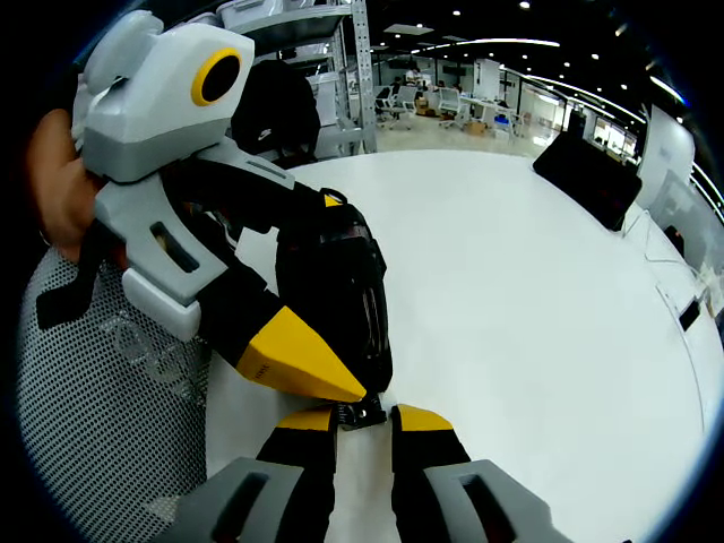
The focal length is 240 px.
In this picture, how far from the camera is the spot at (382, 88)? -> roughly 108.0 in
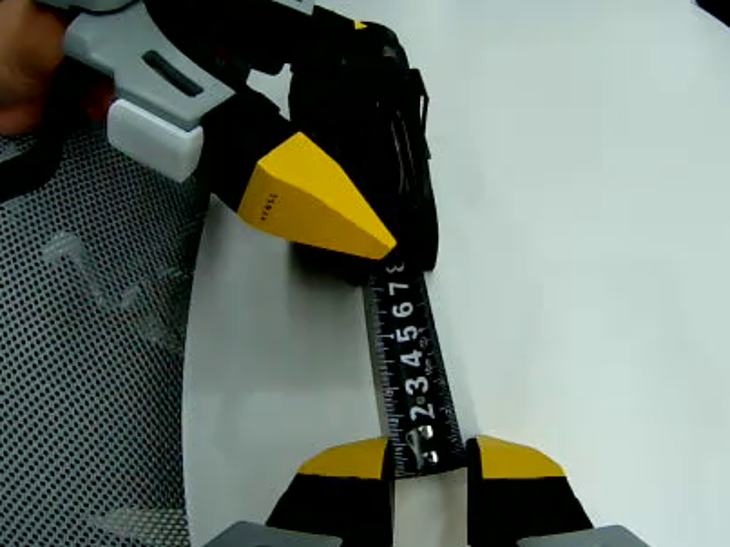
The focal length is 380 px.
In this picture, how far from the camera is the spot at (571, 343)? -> roughly 5.2 in
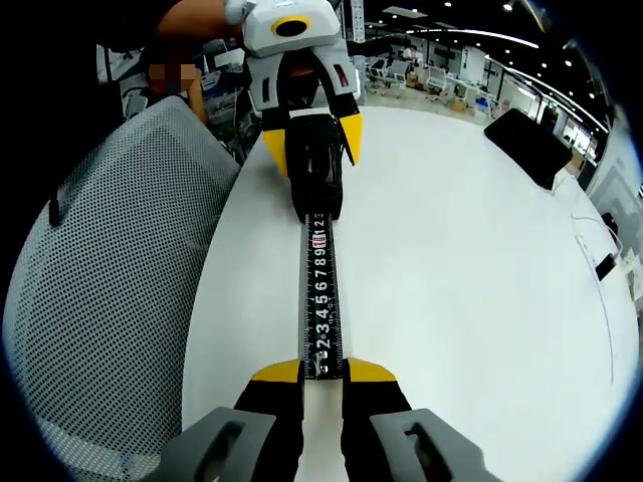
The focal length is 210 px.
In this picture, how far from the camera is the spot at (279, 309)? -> roughly 5.7 in
